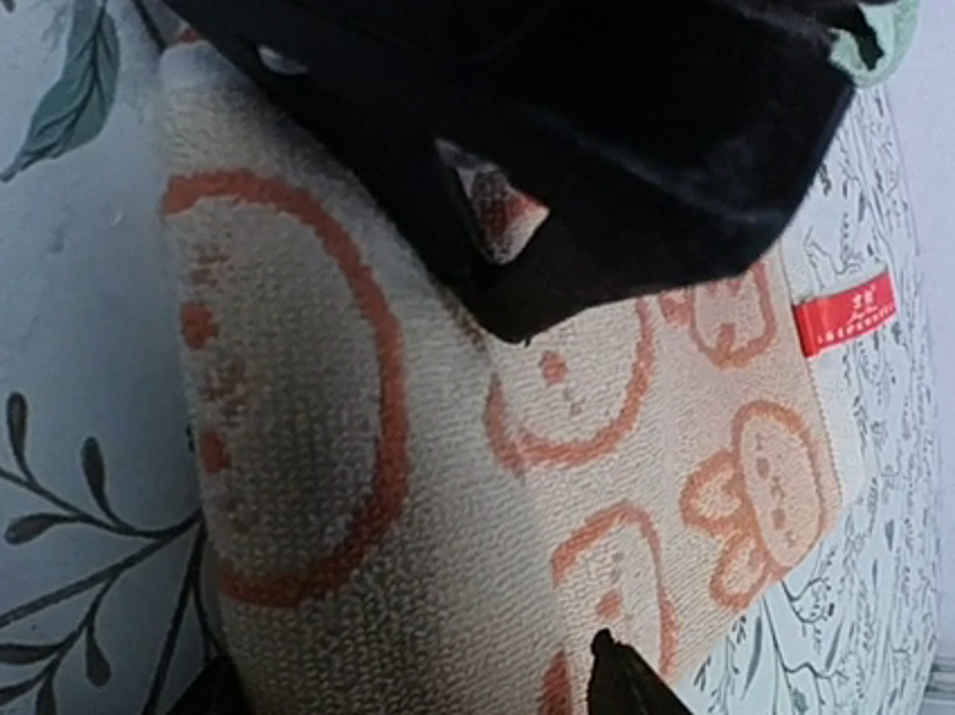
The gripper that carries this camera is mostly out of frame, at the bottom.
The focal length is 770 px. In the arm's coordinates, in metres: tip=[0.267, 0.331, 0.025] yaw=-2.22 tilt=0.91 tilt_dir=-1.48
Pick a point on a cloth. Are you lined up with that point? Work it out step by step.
Cloth: pixel (441, 502)
Spot straight below the gripper: (422, 685)
Error right in the image ~ -0.001 m
Error up in the image ~ 0.027 m
Image right, in the arm's axes = (cos(yaw), sin(yaw)) = (cos(-2.22), sin(-2.22)) = (-0.605, -0.797)
Image up, in the arm's axes = (-sin(yaw), cos(yaw)) = (0.797, -0.605)
Move = error right * image right + error up * image up = -0.001 * (-0.605, -0.797) + 0.027 * (0.797, -0.605) = (0.022, -0.016) m
Goal = tip + move = (0.267, 0.331) + (0.022, -0.016) = (0.289, 0.315) m
Distance to move = sqrt(0.022**2 + (-0.016)**2) = 0.027 m
Lined up (within 0.02 m)? 0.027 >= 0.02, so no
